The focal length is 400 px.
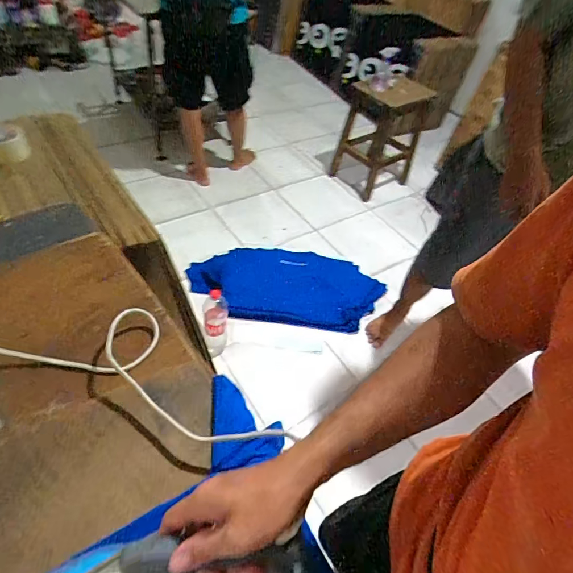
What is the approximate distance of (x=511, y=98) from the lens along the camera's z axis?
93.5 cm

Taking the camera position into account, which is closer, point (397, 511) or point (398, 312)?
point (397, 511)

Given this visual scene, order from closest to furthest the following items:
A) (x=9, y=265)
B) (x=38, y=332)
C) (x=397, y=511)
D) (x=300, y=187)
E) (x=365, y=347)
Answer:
(x=397, y=511) < (x=38, y=332) < (x=9, y=265) < (x=365, y=347) < (x=300, y=187)

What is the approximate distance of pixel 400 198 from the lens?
2413 mm

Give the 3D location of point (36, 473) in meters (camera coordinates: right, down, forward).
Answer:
(-0.304, 0.227, 0.484)

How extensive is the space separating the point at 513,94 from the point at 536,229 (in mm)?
785

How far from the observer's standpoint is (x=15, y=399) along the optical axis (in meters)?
0.536

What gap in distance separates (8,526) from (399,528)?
449 millimetres

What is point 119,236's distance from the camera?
30.75 inches

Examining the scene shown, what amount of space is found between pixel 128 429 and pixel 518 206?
1.030 meters

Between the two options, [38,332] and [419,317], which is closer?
[38,332]

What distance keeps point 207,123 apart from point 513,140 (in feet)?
5.439

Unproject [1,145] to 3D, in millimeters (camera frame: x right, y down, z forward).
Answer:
(-617, -305, 861)

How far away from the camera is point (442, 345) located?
0.372 metres

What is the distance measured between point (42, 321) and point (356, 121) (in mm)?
2241

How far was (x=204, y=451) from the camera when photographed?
20.32 inches

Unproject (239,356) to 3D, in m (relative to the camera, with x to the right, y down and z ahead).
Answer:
(-0.186, 0.277, 1.581)

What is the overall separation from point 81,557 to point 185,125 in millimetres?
2116

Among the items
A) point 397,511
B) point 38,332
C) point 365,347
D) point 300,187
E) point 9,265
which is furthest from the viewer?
point 300,187

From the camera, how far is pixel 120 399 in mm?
548

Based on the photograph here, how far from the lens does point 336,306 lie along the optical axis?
1.760 metres

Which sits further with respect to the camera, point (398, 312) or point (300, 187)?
point (300, 187)

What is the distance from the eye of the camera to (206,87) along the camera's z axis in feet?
8.392
